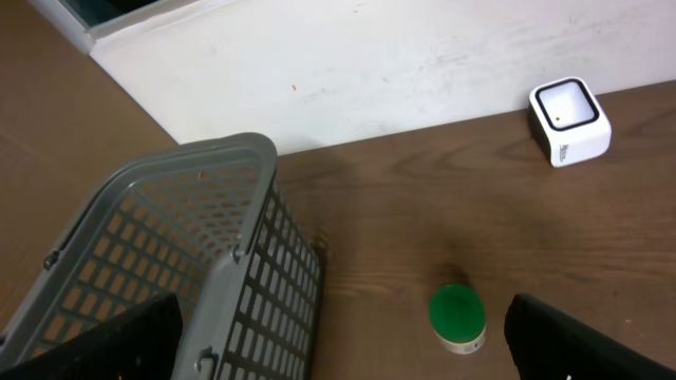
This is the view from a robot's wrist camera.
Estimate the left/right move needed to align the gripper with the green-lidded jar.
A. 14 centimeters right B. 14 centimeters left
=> A. 14 centimeters right
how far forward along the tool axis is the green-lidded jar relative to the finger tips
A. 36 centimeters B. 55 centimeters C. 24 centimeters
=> C. 24 centimeters
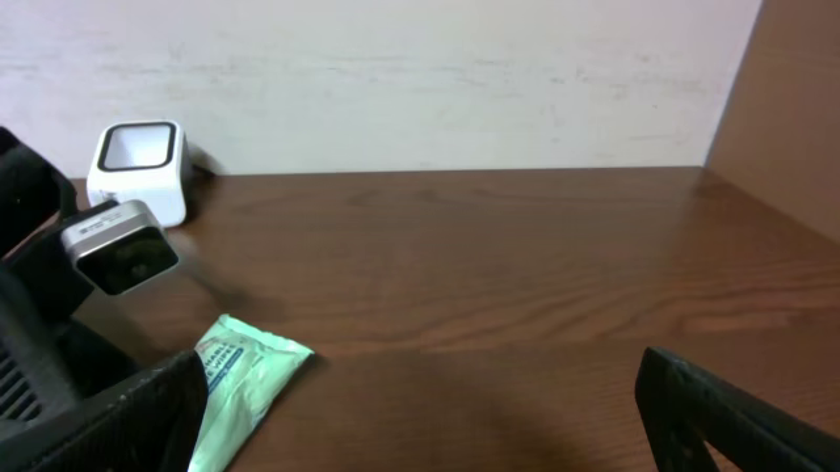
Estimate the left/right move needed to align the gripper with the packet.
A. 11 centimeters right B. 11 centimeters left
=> B. 11 centimeters left
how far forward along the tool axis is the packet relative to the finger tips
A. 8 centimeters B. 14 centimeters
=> B. 14 centimeters
